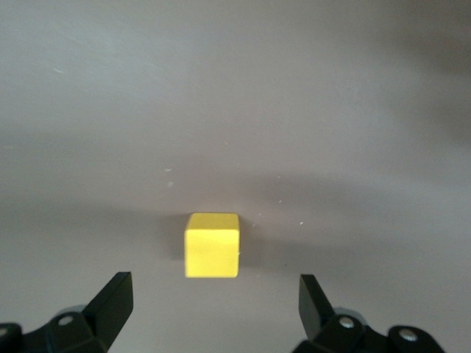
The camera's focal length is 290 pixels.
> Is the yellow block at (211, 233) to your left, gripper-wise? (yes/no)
Yes
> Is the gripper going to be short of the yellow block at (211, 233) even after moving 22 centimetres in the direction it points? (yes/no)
No
